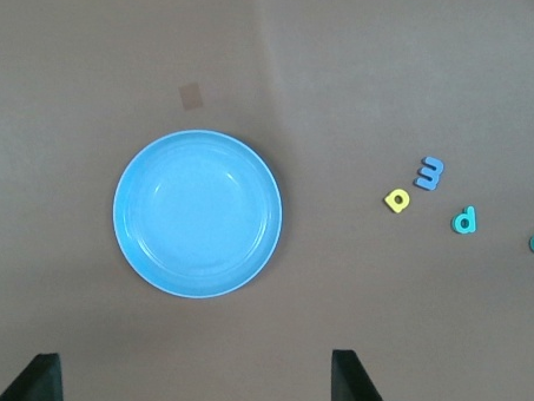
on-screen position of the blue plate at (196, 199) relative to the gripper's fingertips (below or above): above
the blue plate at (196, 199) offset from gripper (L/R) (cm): left by 2.8
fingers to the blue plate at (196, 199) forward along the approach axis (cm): 39.2
